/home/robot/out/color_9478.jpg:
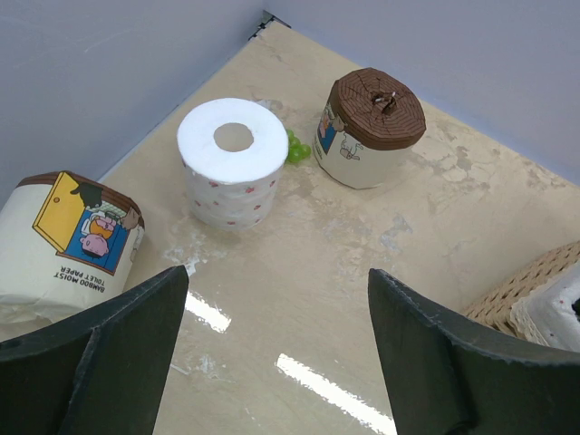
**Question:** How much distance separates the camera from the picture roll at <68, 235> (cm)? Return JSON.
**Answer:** {"result_cm": 29.0}

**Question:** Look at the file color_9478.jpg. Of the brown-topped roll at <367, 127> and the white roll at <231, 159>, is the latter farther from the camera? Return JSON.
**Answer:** {"result": false}

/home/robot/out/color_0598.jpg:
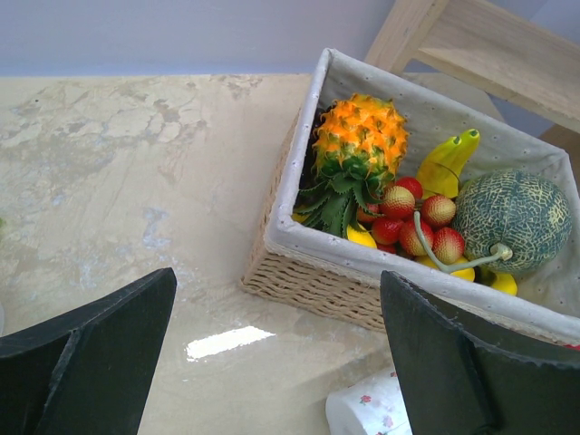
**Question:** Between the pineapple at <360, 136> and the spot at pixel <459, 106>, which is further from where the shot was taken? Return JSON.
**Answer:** {"result": "spot at pixel <459, 106>"}

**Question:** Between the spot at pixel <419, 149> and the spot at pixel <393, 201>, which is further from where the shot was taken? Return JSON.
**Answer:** {"result": "spot at pixel <419, 149>"}

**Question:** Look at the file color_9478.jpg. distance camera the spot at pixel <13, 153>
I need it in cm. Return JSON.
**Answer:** {"result_cm": 34.6}

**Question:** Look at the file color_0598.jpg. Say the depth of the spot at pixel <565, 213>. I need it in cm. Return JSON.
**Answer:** {"result_cm": 35.6}

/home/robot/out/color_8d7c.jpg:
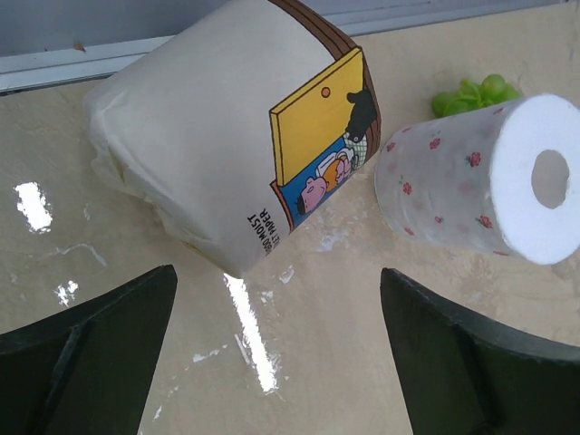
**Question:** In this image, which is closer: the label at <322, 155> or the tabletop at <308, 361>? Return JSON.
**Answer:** {"result": "label"}

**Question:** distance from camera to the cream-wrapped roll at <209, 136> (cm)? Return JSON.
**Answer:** {"result_cm": 14.1}

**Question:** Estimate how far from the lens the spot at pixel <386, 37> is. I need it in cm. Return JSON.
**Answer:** {"result_cm": 30.2}

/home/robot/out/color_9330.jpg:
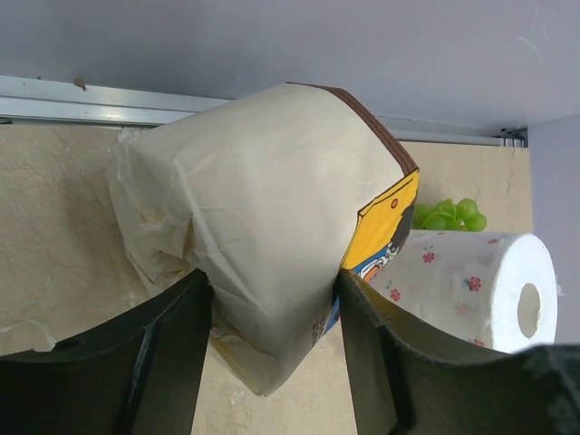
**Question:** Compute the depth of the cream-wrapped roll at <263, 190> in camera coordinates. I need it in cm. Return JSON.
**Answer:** {"result_cm": 12.6}

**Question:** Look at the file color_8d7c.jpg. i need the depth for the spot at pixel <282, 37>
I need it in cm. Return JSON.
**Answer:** {"result_cm": 14.9}

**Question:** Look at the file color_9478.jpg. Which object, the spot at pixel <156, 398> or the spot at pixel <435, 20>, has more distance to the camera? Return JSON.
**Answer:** {"result": "spot at pixel <435, 20>"}

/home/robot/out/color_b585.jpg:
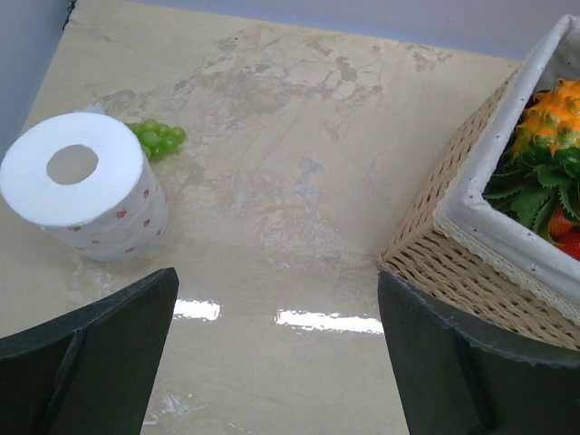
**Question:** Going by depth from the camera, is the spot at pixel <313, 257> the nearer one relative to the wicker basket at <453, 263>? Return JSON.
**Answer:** {"result": false}

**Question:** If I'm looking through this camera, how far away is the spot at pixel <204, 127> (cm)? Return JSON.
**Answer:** {"result_cm": 45.1}

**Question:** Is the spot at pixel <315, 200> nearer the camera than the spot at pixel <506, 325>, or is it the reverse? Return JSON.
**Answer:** {"result": "spot at pixel <506, 325>"}

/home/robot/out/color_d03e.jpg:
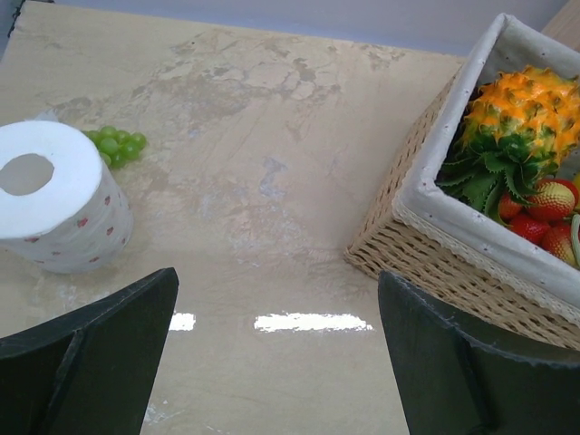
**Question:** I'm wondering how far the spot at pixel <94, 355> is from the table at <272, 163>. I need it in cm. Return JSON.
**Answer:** {"result_cm": 38.4}

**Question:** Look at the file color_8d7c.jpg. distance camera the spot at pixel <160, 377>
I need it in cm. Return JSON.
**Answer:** {"result_cm": 24.2}

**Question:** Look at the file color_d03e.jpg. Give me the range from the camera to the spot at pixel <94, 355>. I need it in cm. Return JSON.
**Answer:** {"result_cm": 8.6}

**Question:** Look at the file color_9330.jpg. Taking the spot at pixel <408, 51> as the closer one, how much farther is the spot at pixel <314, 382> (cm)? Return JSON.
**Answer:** {"result_cm": 4.2}

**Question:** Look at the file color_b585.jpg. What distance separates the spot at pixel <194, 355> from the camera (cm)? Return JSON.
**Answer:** {"result_cm": 35.1}

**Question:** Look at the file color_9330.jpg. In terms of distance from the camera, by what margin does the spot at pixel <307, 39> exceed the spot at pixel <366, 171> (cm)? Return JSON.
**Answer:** {"result_cm": 5.7}

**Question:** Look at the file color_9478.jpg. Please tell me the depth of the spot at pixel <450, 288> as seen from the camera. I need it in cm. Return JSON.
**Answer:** {"result_cm": 45.0}

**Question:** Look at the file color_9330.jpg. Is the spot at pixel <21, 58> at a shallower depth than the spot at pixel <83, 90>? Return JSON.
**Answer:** {"result": true}

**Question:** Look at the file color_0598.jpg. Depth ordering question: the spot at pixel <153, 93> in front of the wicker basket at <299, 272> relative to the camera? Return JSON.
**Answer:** {"result": false}

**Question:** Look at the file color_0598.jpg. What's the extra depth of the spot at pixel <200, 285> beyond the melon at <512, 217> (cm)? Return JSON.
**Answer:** {"result_cm": 7.1}

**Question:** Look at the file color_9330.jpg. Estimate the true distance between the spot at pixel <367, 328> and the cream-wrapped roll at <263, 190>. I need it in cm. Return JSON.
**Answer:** {"result_cm": 5.9}

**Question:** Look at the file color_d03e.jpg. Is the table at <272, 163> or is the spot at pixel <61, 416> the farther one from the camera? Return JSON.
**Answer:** {"result": "table at <272, 163>"}

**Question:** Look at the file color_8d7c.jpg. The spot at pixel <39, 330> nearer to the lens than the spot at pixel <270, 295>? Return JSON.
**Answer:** {"result": true}

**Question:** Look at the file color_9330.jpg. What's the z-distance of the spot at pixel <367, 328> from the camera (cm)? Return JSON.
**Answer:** {"result_cm": 9.6}

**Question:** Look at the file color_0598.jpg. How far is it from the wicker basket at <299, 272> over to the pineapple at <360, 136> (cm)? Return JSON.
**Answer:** {"result_cm": 14.9}

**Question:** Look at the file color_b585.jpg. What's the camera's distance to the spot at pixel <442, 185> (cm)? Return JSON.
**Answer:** {"result_cm": 34.4}

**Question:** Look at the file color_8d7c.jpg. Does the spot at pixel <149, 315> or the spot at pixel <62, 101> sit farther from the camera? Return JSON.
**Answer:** {"result": "spot at pixel <62, 101>"}

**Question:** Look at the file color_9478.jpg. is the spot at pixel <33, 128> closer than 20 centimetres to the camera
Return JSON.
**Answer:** {"result": false}

